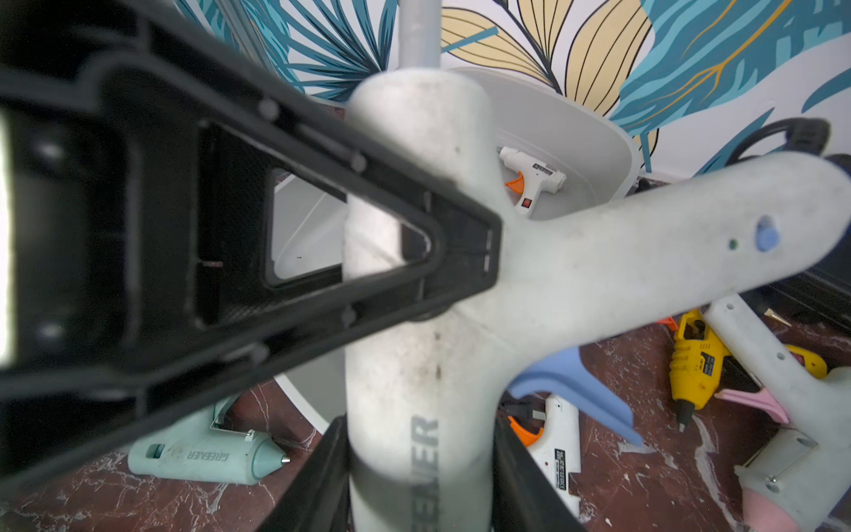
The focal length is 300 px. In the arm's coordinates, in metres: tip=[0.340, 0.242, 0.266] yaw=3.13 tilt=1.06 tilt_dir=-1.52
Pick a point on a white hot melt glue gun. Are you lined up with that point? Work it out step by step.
White hot melt glue gun: at (414, 368)
Where the gripper would land, going straight down: (420, 432)
Offset right in the picture: about 0.002 m
Offset up in the picture: about 0.009 m
Picture right, in the arm's axes = (cos(yaw), sin(yaw)) = (cos(3.13), sin(3.13)) = (-1.000, 0.012)
Picture up, in the arm's axes = (-sin(yaw), cos(yaw)) = (-0.012, -1.000)
Move = offset right * picture right + offset up * picture up = 0.002 * (-1.000, 0.012) + 0.009 * (-0.012, -1.000) = (-0.002, -0.009) m
Goal = tip + move = (0.340, 0.242) + (-0.002, -0.009) = (0.338, 0.233) m
Distance to move = sqrt((-0.002)^2 + (-0.009)^2) = 0.009 m
Lined up (within 0.02 m)? 0.009 < 0.02, so yes
